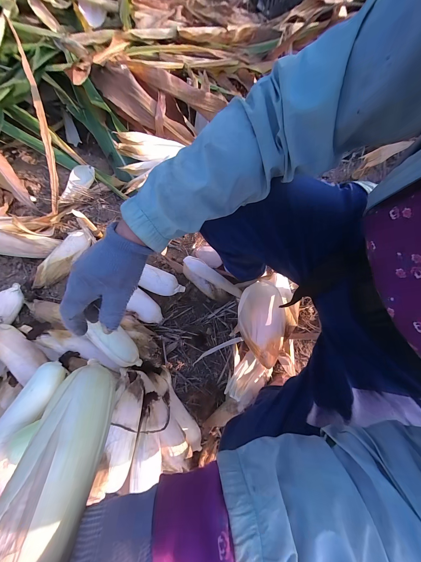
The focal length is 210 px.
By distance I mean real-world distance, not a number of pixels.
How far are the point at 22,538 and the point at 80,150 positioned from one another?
112.3 cm

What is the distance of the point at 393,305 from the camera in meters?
0.203

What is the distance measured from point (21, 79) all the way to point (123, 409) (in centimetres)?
106.4

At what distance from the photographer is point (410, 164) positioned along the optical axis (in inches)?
6.20

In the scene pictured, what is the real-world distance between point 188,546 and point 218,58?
4.103 feet

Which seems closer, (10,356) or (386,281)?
(386,281)

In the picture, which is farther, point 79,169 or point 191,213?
point 79,169

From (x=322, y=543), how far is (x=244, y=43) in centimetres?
129.2

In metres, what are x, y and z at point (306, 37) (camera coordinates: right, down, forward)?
(0.318, -0.809, 0.700)

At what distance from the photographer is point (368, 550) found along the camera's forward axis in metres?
0.128

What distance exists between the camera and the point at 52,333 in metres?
0.511

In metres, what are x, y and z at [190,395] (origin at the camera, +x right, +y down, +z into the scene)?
(-0.056, 0.317, 0.582)

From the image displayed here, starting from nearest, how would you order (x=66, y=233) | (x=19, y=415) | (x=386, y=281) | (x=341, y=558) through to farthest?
(x=341, y=558)
(x=386, y=281)
(x=19, y=415)
(x=66, y=233)

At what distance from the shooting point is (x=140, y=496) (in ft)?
0.540

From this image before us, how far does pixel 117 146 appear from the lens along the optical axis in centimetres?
69.2

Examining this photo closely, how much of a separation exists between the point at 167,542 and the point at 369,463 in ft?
0.505

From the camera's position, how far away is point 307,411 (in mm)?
244

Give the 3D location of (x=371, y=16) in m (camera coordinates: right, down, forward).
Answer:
(0.110, -0.180, 0.143)

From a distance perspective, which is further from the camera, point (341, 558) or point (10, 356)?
point (10, 356)

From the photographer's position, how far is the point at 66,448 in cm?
18.6

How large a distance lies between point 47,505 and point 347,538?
0.207m

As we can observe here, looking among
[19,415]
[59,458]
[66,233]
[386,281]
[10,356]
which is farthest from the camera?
[66,233]

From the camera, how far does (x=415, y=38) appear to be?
0.127 m
